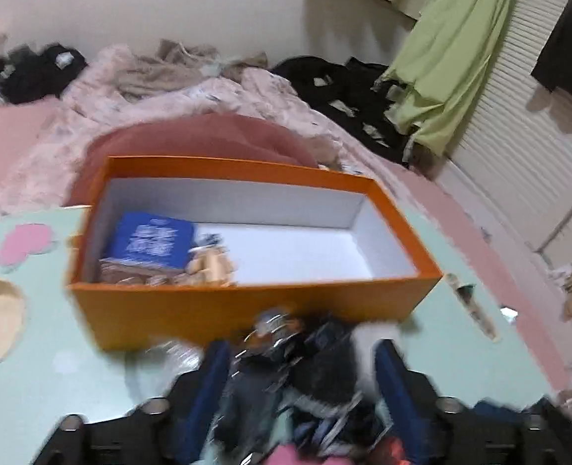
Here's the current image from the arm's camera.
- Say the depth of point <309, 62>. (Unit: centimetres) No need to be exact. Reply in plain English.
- Looking through the camera, point <309, 62> is about 113 centimetres away.
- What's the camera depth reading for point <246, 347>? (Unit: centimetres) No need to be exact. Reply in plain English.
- Point <246, 347> lies at roughly 16 centimetres from the camera.
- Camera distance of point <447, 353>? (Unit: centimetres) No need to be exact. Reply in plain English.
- From the viewpoint of this photo, point <447, 353> is 24 centimetres away.
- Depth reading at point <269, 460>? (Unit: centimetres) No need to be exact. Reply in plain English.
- The depth of point <269, 460> is 14 centimetres.
